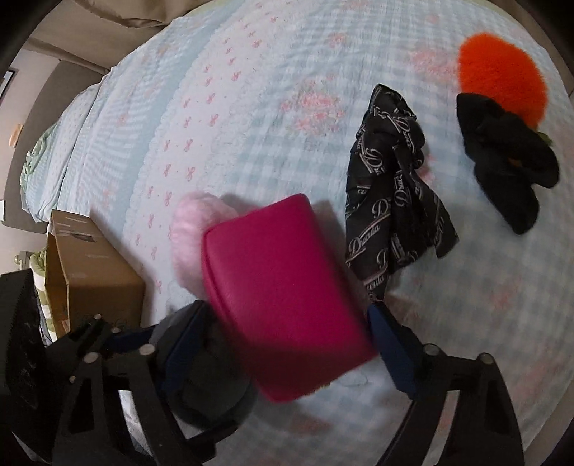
Can I get the width of the magenta zip pouch located at (283, 293) in centimetres? Roughly is fine.
6
I'd like the distance from the camera to the black printed scarf located at (394, 200). Answer in centimetres. Roughly is fine.
9
So how far is the magenta zip pouch located at (283, 293) from the black printed scarf located at (394, 200) in centimetres? Roughly is fine.
6
